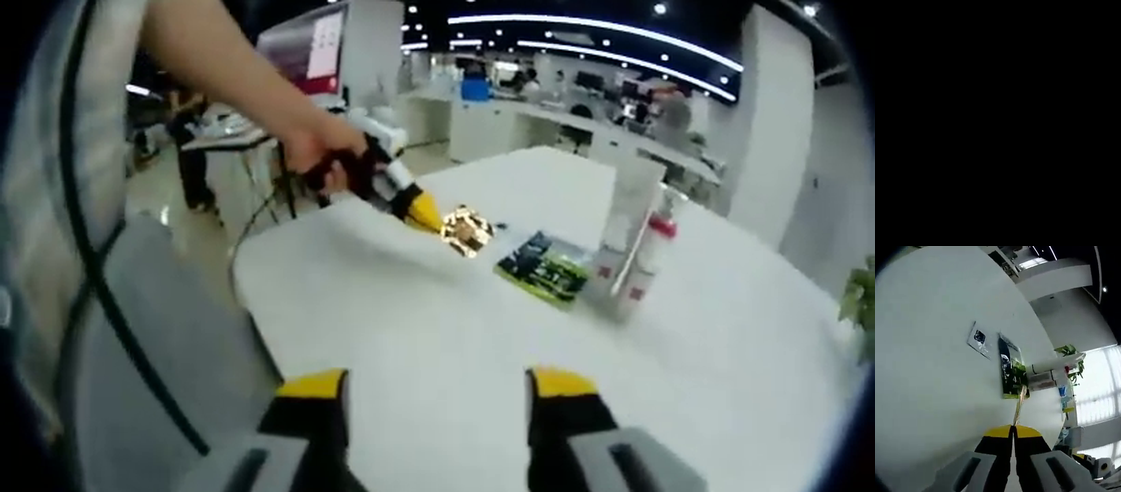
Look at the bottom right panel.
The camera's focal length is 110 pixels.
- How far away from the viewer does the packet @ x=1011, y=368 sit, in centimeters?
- The depth is 25.3 cm.
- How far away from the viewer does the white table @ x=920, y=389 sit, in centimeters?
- The depth is 9.5 cm.
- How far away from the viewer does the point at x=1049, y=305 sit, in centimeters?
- The depth is 254.9 cm.
